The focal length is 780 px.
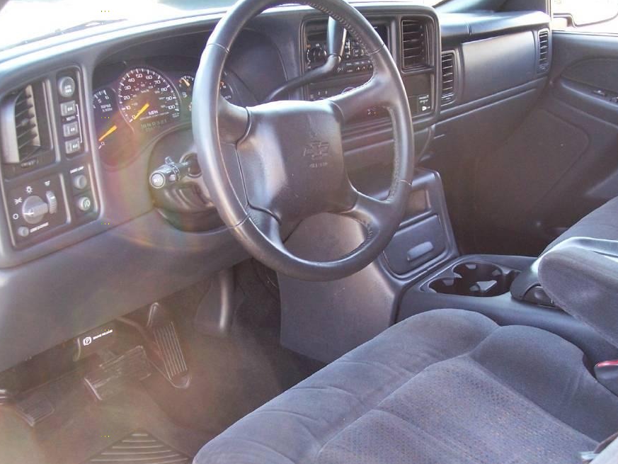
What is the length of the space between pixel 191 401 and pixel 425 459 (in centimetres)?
112

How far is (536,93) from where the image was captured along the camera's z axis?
2.99 meters

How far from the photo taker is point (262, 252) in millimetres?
1369

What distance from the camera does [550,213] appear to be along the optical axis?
3082mm

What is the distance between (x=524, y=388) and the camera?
4.57ft

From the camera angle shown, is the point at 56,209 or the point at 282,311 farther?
the point at 282,311

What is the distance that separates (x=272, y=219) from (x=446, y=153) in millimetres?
1403

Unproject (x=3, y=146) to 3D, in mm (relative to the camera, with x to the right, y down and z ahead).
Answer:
(-499, -140, 1283)

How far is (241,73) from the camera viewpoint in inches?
71.5

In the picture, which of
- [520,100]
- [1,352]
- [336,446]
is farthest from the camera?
[520,100]

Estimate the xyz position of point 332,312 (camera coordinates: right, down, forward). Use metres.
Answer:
(0.07, 0.23, 2.25)

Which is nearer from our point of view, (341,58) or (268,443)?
(268,443)

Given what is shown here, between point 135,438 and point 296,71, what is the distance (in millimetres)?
1024

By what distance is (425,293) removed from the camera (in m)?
2.16

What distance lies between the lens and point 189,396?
7.19 feet

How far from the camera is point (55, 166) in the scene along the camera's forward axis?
1.38m

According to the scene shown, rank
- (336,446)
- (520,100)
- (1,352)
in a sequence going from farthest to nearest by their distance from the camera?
(520,100)
(1,352)
(336,446)

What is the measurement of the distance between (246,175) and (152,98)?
0.31 meters

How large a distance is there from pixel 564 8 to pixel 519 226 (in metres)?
0.88

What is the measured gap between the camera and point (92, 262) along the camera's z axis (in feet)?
5.10

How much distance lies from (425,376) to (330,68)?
2.81ft

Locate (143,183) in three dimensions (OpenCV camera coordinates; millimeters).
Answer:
(-338, -100, 1595)

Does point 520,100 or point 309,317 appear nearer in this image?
point 309,317
